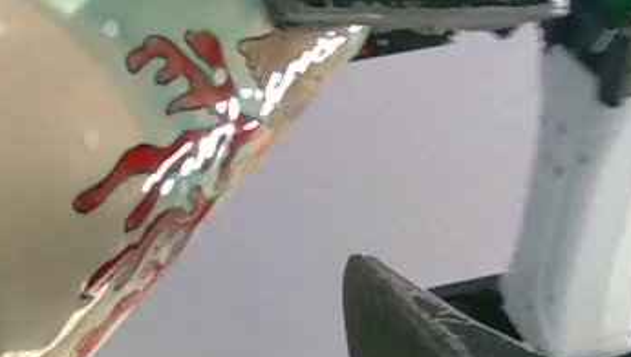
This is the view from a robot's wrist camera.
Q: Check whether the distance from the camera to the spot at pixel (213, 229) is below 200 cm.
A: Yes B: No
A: A
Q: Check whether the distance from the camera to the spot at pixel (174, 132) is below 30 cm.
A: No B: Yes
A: B
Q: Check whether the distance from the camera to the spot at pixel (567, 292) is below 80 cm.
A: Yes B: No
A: A
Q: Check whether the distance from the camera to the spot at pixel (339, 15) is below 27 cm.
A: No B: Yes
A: B
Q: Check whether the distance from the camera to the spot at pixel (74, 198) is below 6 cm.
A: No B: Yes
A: A
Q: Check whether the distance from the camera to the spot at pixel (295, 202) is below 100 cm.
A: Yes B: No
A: A
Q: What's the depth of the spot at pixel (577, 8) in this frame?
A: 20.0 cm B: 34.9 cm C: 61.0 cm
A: B
